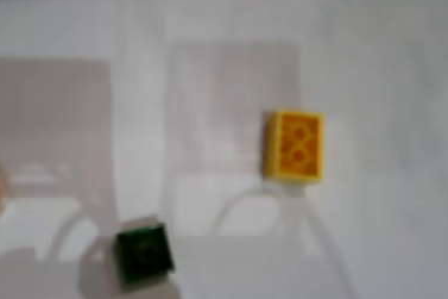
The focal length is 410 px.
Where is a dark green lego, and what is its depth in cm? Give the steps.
Position in the image: (143, 253)
Edges: (118, 261), (169, 249)
Span in pixels = √((169 − 118)² + (261 − 249)²) = 52 px
Real span ≈ 1.8 cm
Distance from the camera = focal length × real span ÷ span in pixels = 410 × 1.8 ÷ 52 = 14.2 cm
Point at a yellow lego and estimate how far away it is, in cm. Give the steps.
Position in the image: (294, 131)
Edges: (293, 111), (293, 181)
Span in pixels = 181 − 111 = 70 px
Real span ≈ 2.8 cm
Distance from the camera = focal length × real span ÷ span in pixels = 410 × 2.8 ÷ 70 = 16.4 cm
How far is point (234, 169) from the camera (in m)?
0.17
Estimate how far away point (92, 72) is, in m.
0.17
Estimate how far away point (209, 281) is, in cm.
15.7
